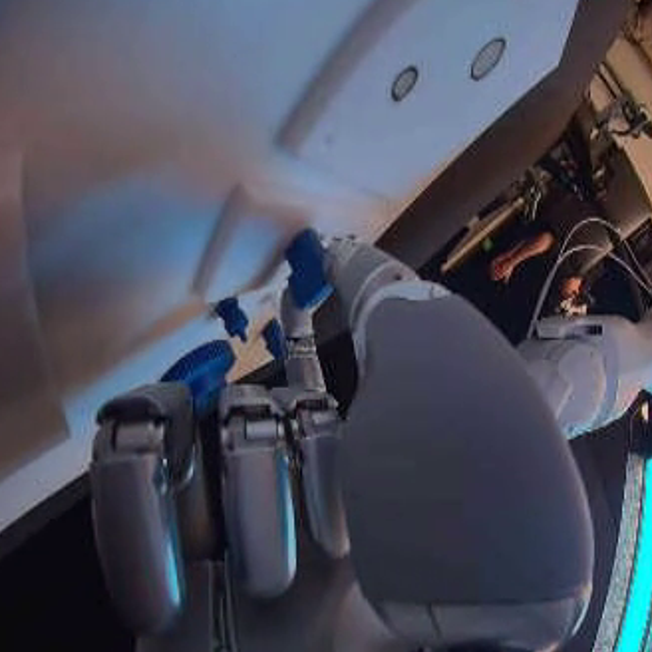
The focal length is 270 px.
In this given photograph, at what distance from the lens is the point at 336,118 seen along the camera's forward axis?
0.08 meters

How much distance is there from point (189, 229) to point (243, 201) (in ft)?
0.07

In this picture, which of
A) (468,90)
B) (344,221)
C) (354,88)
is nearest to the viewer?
(354,88)

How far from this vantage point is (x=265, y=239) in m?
0.12

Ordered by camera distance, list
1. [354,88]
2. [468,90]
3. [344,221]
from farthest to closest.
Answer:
1. [344,221]
2. [468,90]
3. [354,88]

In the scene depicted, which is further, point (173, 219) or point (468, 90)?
point (468, 90)

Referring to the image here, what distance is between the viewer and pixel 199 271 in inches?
4.29

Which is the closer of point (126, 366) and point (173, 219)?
point (173, 219)

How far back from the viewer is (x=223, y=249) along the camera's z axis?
0.328 feet

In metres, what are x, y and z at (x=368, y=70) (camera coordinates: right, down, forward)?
(0.011, -0.065, 0.070)

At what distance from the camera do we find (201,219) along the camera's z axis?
89 mm

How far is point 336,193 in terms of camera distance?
0.411 feet

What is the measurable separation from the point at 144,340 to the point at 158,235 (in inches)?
2.17

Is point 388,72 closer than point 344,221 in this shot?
Yes

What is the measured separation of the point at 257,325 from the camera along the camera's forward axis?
212 millimetres

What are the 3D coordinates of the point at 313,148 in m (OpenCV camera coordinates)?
(-0.005, -0.050, 0.088)

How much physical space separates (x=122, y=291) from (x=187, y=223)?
0.03m

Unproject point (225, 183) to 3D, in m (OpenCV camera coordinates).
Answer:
(-0.034, -0.039, 0.084)

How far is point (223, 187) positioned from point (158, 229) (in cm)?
2.4

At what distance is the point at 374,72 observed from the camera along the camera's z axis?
72 mm

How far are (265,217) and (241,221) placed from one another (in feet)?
0.04

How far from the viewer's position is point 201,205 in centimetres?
8.5

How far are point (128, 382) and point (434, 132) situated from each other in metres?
0.20
